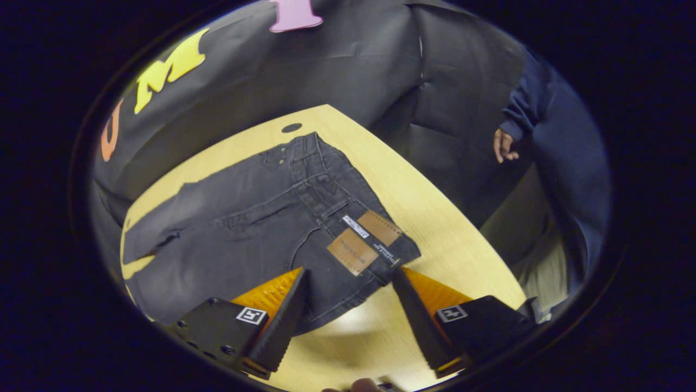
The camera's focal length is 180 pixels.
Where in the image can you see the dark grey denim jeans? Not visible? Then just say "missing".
[255, 218]
